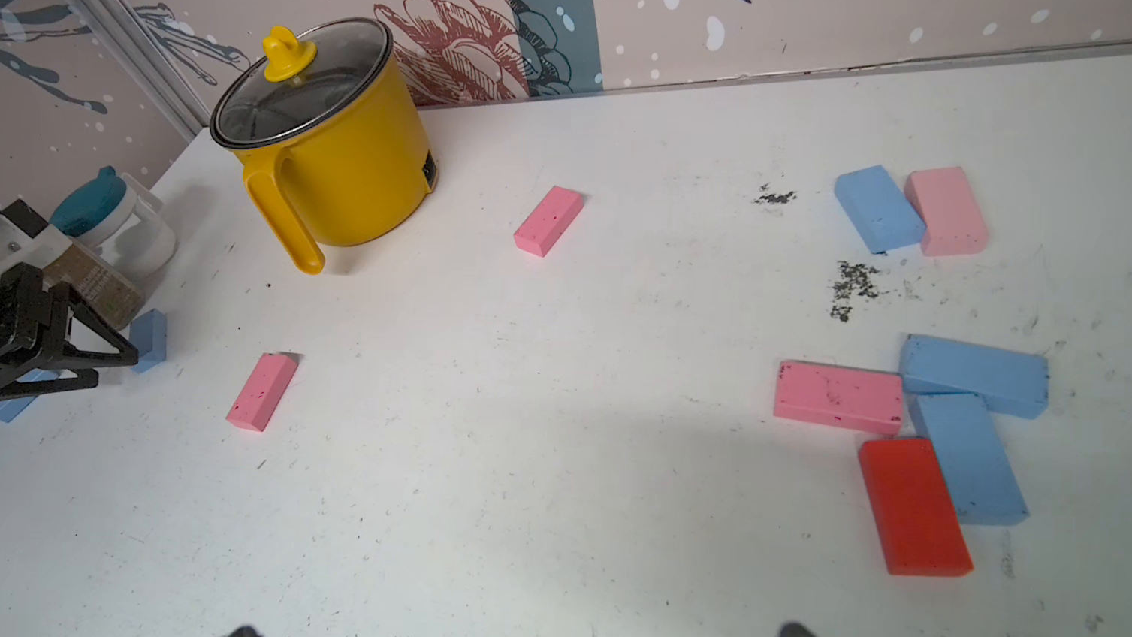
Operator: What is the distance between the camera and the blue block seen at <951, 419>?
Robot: About 26.1 cm from the camera.
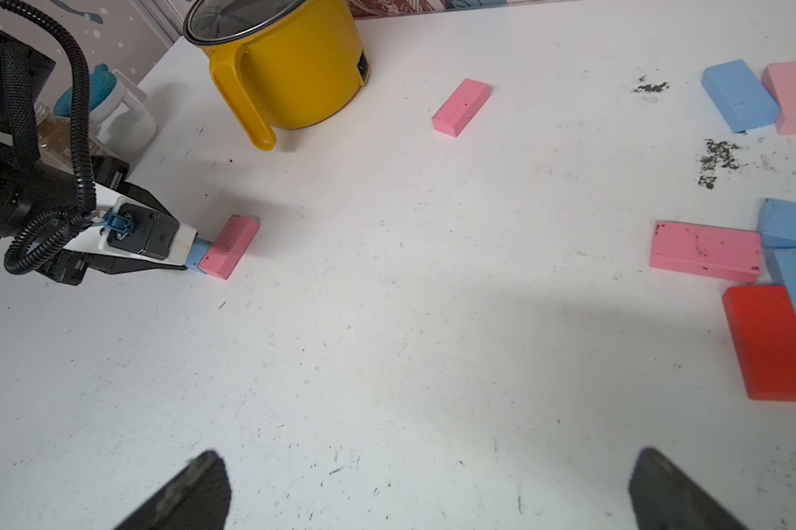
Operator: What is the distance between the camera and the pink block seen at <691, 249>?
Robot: About 27.0 cm from the camera.
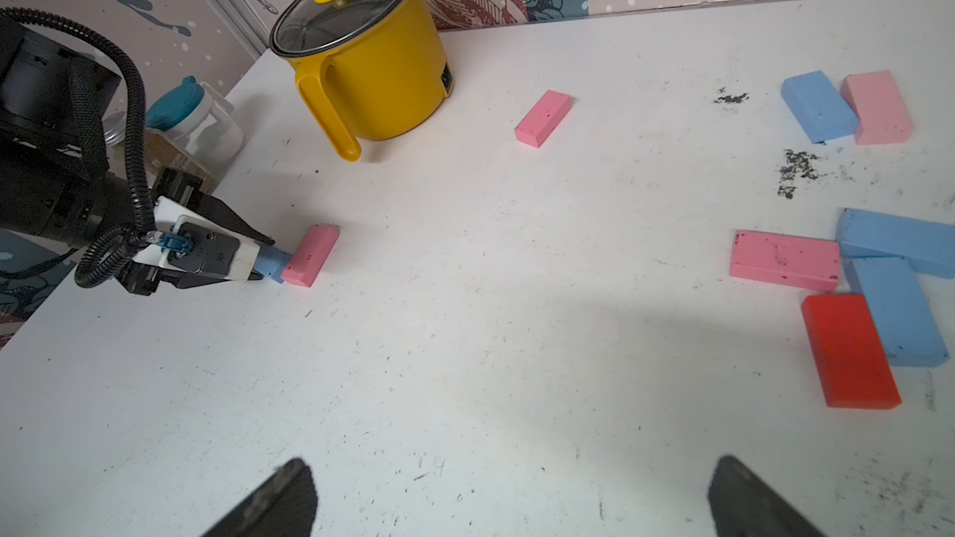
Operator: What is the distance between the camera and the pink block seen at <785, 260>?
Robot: About 26.5 cm from the camera.
